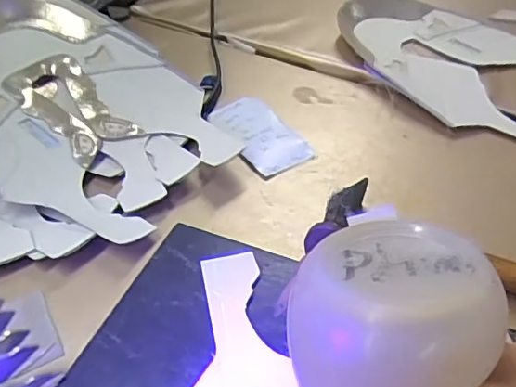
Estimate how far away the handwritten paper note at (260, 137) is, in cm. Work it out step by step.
Endpoints: (231, 102), (293, 167)
Physical size ≈ 7.7 cm
Apparent size = √((293 - 231)² + (167 - 102)²) = 90 px
Focal length ≈ 540 px
Depth = focal length × physical size / apparent size = 540 × 7.7 / 90 = 46.2 cm
